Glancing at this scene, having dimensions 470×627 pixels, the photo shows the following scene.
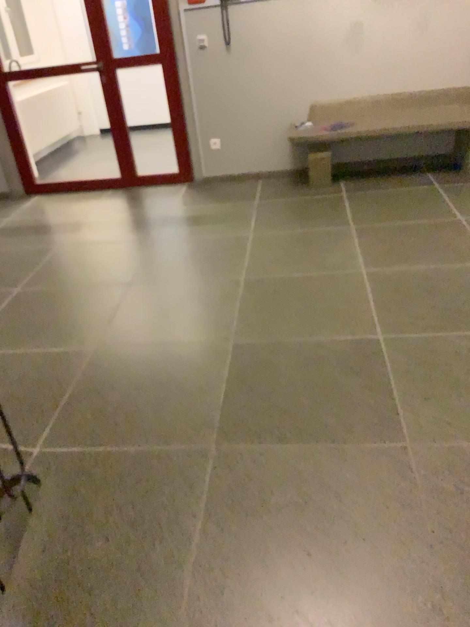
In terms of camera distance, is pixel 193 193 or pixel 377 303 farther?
pixel 193 193

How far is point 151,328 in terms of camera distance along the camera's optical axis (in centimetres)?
269

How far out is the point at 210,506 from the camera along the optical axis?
66.6 inches

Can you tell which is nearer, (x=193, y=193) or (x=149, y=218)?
(x=149, y=218)

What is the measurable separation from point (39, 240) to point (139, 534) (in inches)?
116

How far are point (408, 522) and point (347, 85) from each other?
3.74 meters

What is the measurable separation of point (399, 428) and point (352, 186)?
9.17ft

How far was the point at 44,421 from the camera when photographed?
216 centimetres

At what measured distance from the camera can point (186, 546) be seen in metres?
1.58

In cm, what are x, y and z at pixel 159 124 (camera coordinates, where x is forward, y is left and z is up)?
(487, 69, 169)

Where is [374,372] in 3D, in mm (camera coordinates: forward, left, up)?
(2180, -584, -272)

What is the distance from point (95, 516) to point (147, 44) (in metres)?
4.11

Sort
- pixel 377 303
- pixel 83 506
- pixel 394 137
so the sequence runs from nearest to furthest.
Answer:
pixel 83 506 → pixel 377 303 → pixel 394 137

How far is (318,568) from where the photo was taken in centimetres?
147

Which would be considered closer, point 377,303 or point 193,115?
point 377,303

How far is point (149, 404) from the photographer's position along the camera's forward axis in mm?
2184

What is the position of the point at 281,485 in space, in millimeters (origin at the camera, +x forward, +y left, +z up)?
(1738, -158, -590)

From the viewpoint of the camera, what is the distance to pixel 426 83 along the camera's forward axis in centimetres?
427

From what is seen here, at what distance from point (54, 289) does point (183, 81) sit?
7.53ft

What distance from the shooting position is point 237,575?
1473 mm

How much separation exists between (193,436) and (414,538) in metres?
0.84

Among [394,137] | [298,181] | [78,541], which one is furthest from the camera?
[298,181]

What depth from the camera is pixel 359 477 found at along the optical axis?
172 centimetres
